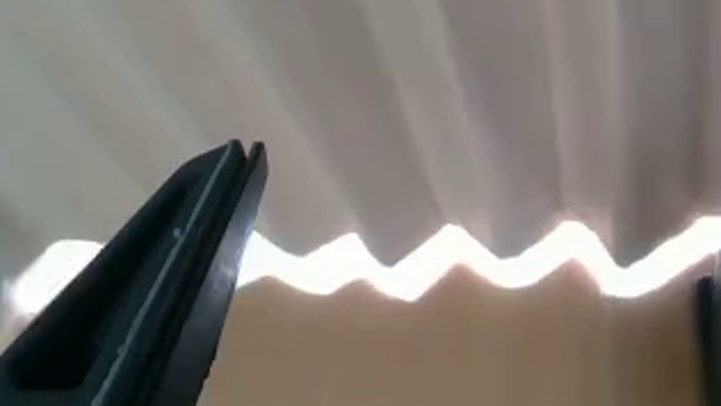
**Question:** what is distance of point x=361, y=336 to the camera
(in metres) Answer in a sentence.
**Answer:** From the lens, point x=361, y=336 is about 1.081 m away.

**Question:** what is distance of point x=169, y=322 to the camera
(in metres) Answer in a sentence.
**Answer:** The z-distance from the camera to point x=169, y=322 is 0.105 m.

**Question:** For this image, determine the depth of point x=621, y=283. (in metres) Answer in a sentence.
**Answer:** Point x=621, y=283 is at a depth of 0.970 m.

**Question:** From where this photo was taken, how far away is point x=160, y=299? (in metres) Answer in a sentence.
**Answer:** The z-distance from the camera to point x=160, y=299 is 0.105 m.

